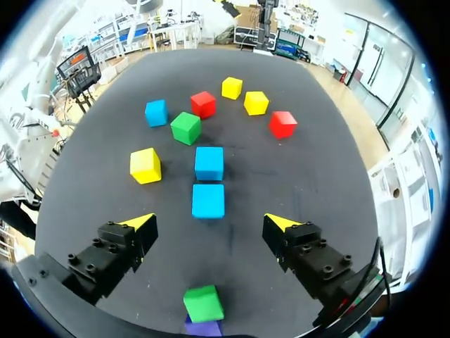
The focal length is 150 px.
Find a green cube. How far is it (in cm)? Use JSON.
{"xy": [186, 126], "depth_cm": 18.7}
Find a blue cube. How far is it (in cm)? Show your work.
Position in the image: (208, 196)
Opposite edges: (208, 184), (208, 218)
Apparent size = 218 − 184 = 34 px
True size ≈ 3.3 cm
Distance from the camera = focal length × true size / apparent size = 150 × 3.3 / 34 = 14.6 cm
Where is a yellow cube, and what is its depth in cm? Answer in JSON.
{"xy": [144, 161], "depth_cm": 15.7}
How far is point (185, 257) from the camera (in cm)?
13.4
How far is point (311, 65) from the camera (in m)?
2.741
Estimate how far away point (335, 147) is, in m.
0.216
